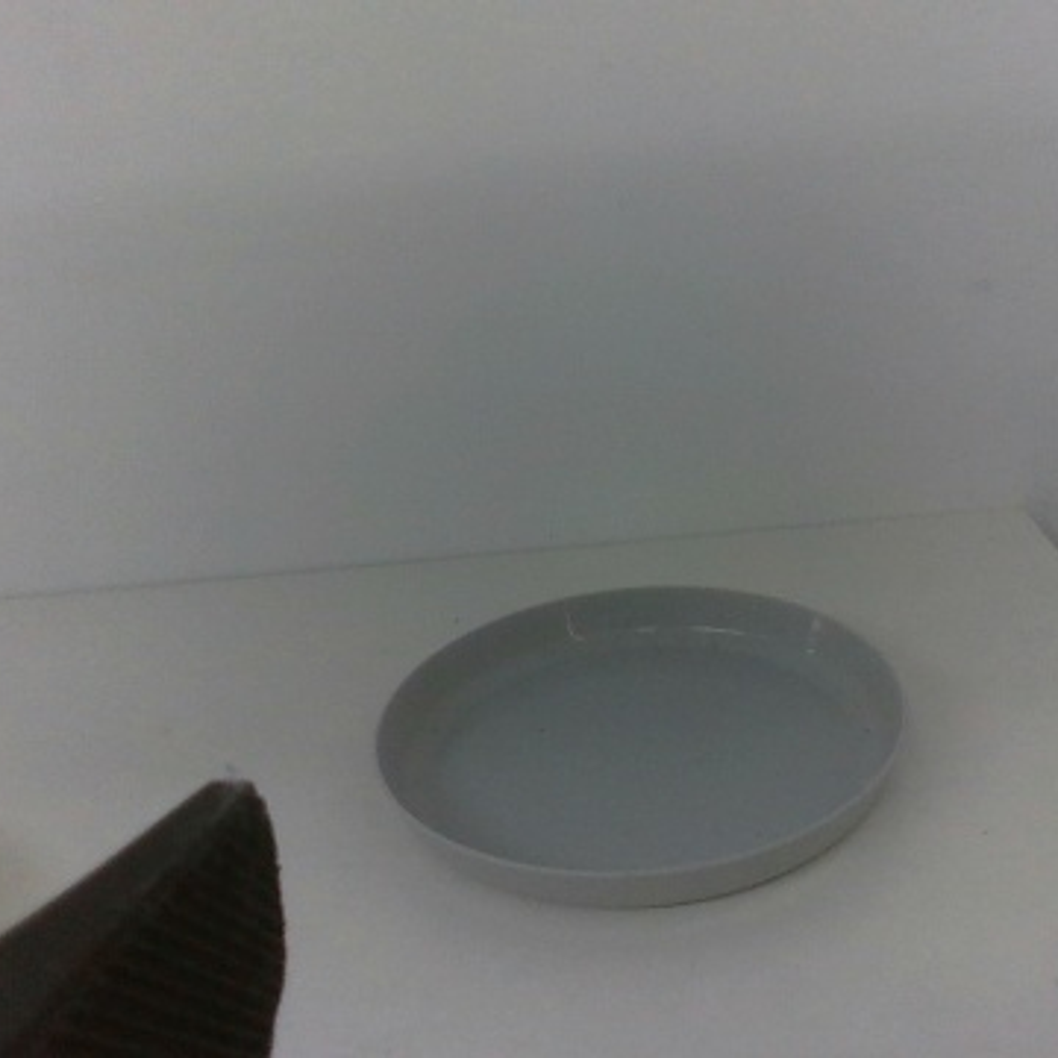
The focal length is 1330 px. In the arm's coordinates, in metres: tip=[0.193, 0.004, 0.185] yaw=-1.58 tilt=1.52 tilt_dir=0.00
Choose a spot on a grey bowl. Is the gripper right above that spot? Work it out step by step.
Grey bowl: at (642, 730)
Spot straight below the gripper: below the image
Offset right in the image ~ -0.007 m
Offset up in the image ~ 0.328 m
Image right, in the arm's axes = (cos(yaw), sin(yaw)) = (cos(-1.58), sin(-1.58)) = (-0.009, -1.000)
Image up, in the arm's axes = (-sin(yaw), cos(yaw)) = (1.000, -0.009)
Move = offset right * image right + offset up * image up = -0.007 * (-0.009, -1.000) + 0.328 * (1.000, -0.009) = (0.328, 0.004) m
Target = tip + move = (0.193, 0.004) + (0.328, 0.004) = (0.521, 0.008) m
Length of the move = sqrt(0.328**2 + 0.004**2) = 0.328 m
Lined up (within 0.02 m)? 0.328 >= 0.02, so no
